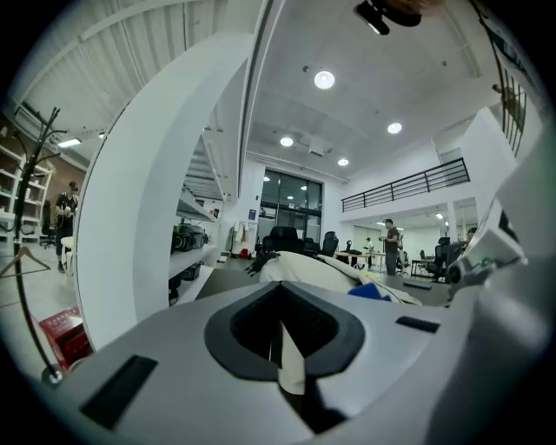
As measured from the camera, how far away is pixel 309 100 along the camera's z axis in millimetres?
3732

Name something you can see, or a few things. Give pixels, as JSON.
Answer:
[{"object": "backpack", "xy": [305, 268]}]

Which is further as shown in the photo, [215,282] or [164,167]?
[215,282]

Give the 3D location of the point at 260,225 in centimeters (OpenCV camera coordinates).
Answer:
(-83.0, 35.3, 594.0)

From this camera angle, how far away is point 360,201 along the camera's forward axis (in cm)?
589.7

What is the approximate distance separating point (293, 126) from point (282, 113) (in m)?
0.768

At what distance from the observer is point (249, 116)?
5.341 ft

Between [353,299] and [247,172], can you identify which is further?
[247,172]

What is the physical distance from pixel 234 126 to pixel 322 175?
660.5cm

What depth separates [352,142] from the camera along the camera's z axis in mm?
5121

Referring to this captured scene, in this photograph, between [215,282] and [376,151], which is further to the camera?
[376,151]

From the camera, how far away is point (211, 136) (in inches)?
71.96

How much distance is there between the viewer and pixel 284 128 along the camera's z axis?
16.941ft

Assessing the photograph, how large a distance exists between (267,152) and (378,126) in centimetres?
520.7

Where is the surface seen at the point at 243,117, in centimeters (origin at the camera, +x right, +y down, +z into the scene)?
(-52.1, -151.2, 165.4)

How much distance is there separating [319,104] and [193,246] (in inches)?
226.68

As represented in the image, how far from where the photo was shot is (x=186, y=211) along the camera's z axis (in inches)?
44.34

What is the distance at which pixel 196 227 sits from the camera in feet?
4.845
